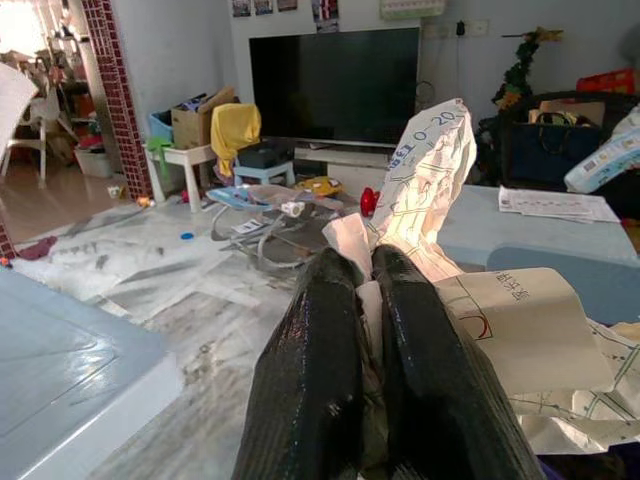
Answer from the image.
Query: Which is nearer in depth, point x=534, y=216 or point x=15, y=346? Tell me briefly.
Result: Looks like point x=15, y=346.
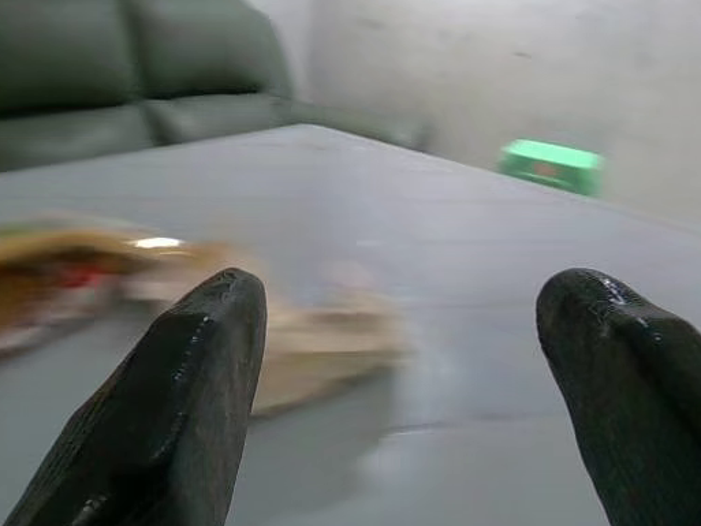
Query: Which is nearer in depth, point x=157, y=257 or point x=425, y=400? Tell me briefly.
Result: Looks like point x=425, y=400.
